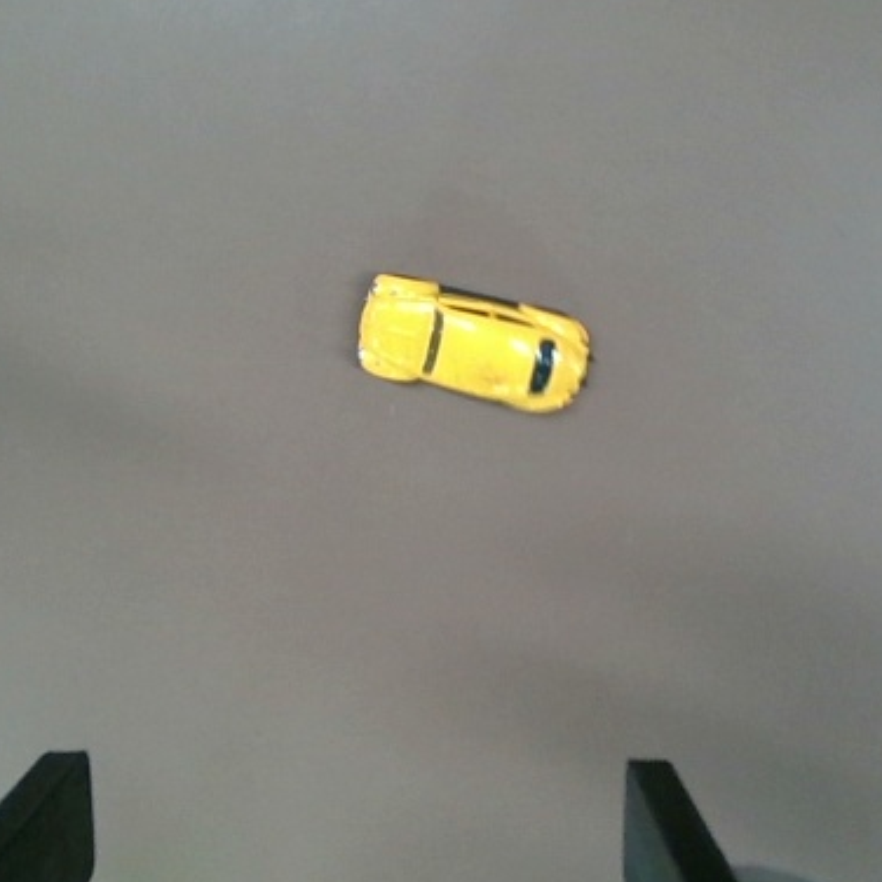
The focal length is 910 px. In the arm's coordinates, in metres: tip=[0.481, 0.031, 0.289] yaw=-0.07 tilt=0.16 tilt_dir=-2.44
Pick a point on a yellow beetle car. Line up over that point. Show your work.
Yellow beetle car: at (521, 355)
Where the gripper would land: (463, 437)
Error right in the image ≈ 0.028 m
Error up in the image ≈ 0.045 m
Image right, in the arm's axes = (cos(yaw), sin(yaw)) = (cos(-0.07), sin(-0.07)) = (0.998, -0.070)
Image up, in the arm's axes = (-sin(yaw), cos(yaw)) = (0.070, 0.998)
Move = error right · image right + error up · image up = 0.028 · (0.998, -0.070) + 0.045 · (0.070, 0.998) = (0.031, 0.043) m
New position = tip + move = (0.481, 0.031) + (0.031, 0.043) = (0.512, 0.074) m
Distance to move = √(0.031² + 0.043²) = 0.053 m
Lined up before moving (within 0.02 m)? 0.053 ≥ 0.02, so no
